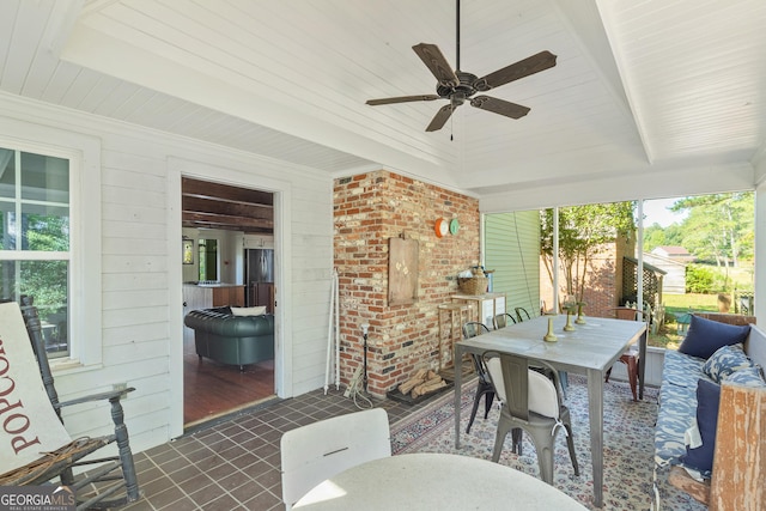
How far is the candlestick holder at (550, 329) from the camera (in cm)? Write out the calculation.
Endpoints: (550, 317), (550, 342)
Real size ≈ 20.7 cm
Apparent size = 342 − 317 = 25 px
Focal length ≈ 350 px
Depth = focal length × real size / apparent size = 350 × 20.7 / 25 = 289.8 cm
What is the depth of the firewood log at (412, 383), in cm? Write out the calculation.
Endpoints: (399, 392), (428, 370)
Real size ≈ 39.6 cm
Apparent size = √((428 − 399)² + (392 − 370)²) = 36 px
Depth = focal length × real size / apparent size = 350 × 39.6 / 36 = 385.0 cm
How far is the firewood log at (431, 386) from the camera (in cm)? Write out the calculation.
Endpoints: (410, 393), (445, 381)
Real size ≈ 39.9 cm
Apparent size = √((445 − 410)² + (393 − 381)²) = 37 px
Depth = focal length × real size / apparent size = 350 × 39.9 / 37 = 377.4 cm
